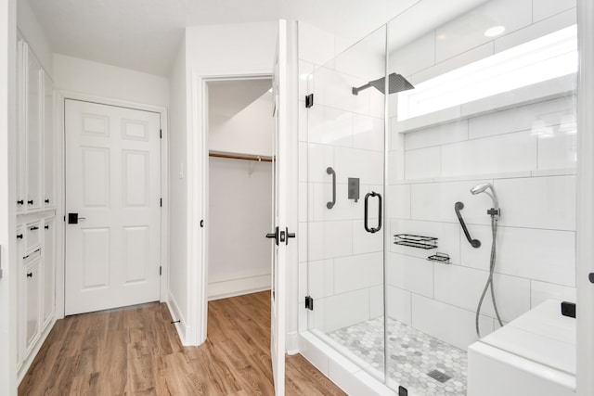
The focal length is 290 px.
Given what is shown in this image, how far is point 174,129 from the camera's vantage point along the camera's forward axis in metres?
2.79

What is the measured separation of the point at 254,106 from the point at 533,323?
3.34 metres

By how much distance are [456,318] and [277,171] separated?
55.6 inches

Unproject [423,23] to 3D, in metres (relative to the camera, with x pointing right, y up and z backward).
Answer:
(0.80, 1.11, -1.82)

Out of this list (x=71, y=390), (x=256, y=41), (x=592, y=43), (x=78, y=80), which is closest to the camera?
(x=592, y=43)

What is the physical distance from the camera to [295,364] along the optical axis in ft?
6.32

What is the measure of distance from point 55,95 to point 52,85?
3.4 inches

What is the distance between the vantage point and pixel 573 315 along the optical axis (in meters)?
1.10

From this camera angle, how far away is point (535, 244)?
4.66 ft

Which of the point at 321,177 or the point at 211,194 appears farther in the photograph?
the point at 211,194

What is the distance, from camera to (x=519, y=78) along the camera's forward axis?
148cm

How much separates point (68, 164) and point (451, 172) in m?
3.20

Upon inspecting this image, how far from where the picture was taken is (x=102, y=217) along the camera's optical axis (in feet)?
9.19

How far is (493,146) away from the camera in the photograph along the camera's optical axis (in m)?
1.59

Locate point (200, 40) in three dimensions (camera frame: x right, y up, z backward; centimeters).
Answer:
(-73, 119, -216)

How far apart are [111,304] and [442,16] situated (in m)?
3.69

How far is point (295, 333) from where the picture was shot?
2092 millimetres

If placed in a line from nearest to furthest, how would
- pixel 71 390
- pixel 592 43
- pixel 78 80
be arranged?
pixel 592 43 → pixel 71 390 → pixel 78 80

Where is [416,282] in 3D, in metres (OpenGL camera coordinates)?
(0.79, -0.56, -1.89)

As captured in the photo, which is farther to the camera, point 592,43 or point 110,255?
point 110,255

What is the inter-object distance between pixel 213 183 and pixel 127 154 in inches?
35.3

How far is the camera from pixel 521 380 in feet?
2.89

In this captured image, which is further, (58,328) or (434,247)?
(58,328)
